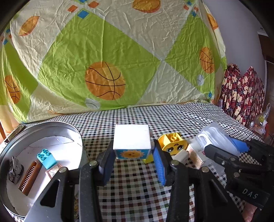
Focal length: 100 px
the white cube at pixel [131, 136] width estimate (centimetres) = 3.8
